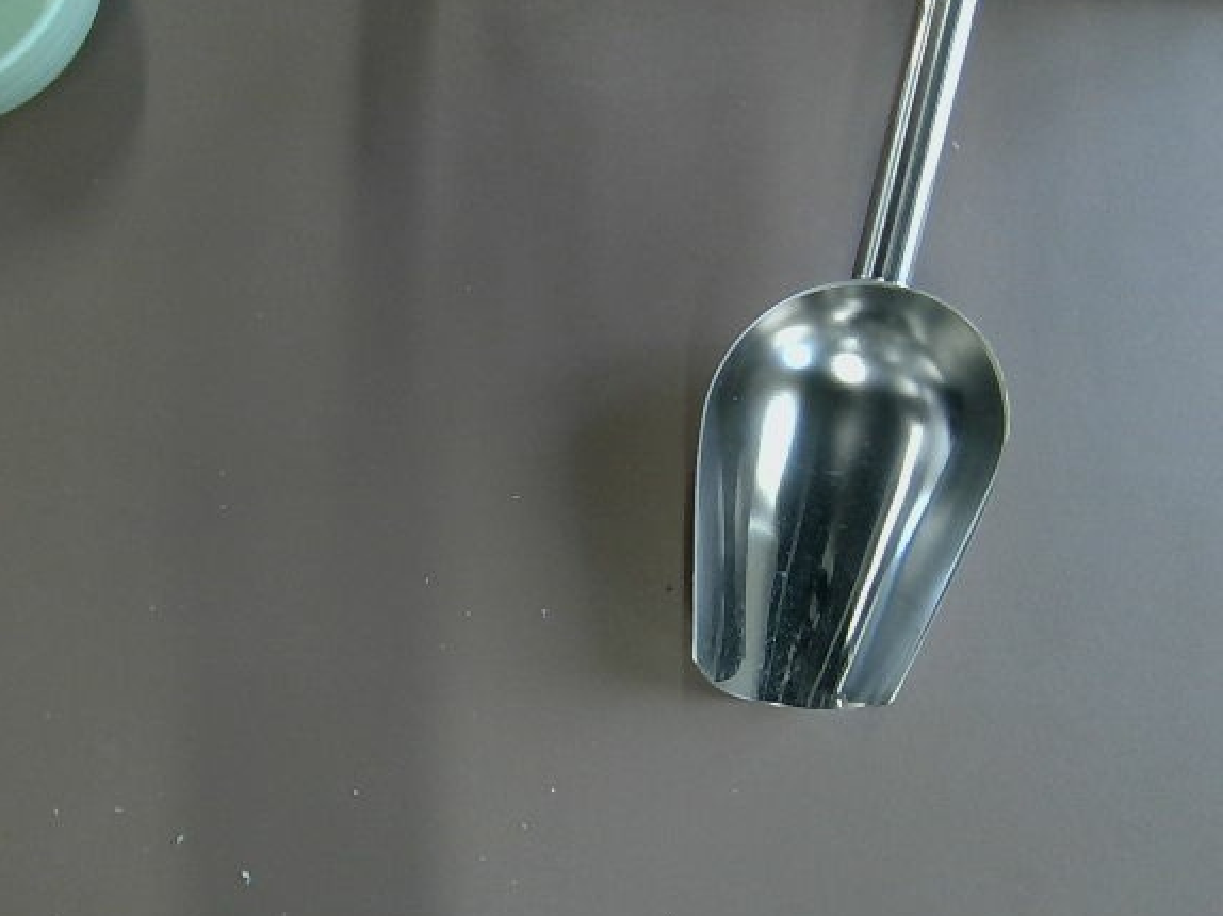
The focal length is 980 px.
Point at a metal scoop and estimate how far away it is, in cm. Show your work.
Pixel: (855, 418)
Opposite edges: (766, 314), (1005, 393)
Apparent size = √((1005 − 766)² + (393 − 314)²) = 252 px
Real size ≈ 7.8 cm
Distance from the camera = focal length × real size / apparent size = 980 × 7.8 / 252 = 30.3 cm
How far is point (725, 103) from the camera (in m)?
0.356
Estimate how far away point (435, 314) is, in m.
0.355
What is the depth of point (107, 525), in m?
0.354
